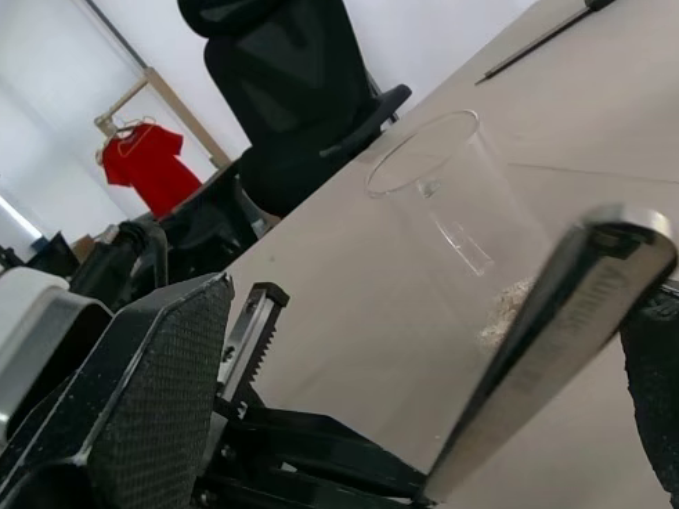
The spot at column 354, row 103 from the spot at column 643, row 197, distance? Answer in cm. roughly 78 centimetres
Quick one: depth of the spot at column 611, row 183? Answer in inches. 13 inches from the camera.
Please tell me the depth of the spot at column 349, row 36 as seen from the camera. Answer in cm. It's roughly 99 centimetres from the lens.
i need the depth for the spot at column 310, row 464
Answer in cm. Maybe 15 centimetres.
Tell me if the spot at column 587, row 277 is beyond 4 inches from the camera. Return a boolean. False
